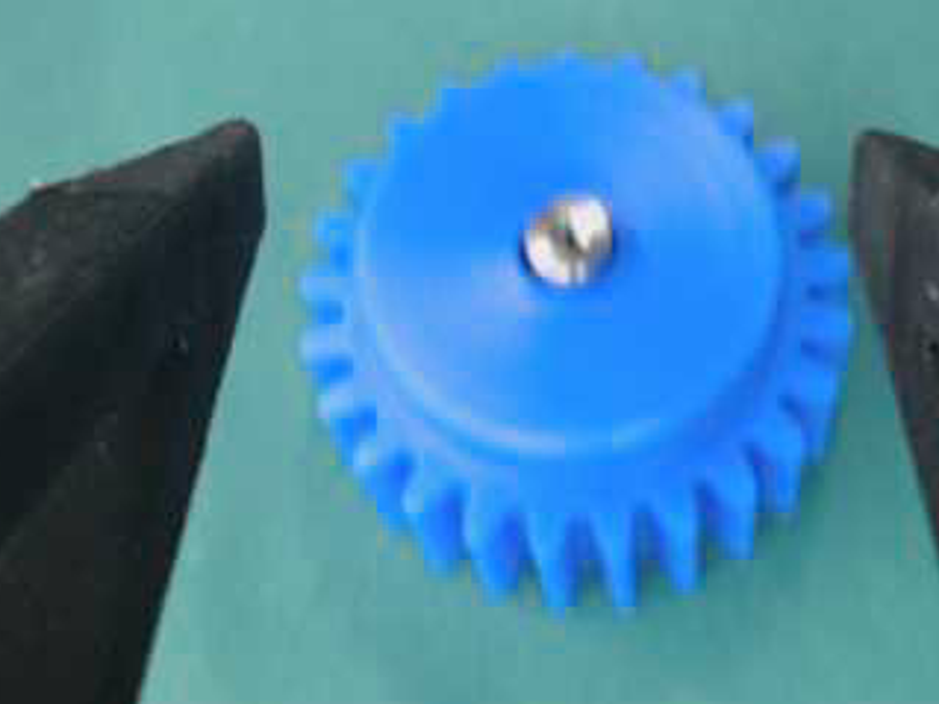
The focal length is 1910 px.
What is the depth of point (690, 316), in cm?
25.6
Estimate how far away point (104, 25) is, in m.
0.337
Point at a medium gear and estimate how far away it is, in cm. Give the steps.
Location: (575, 331)
Endpoints: (563, 605), (588, 61)
Size in the image = sqrt((588 - 563)^2 + (605 - 61)^2) = 545 px
Physical size: about 7.8 cm
Depth = focal length * physical size / size in the image = 1910 * 7.8 / 545 = 27.3 cm
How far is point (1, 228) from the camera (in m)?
0.123
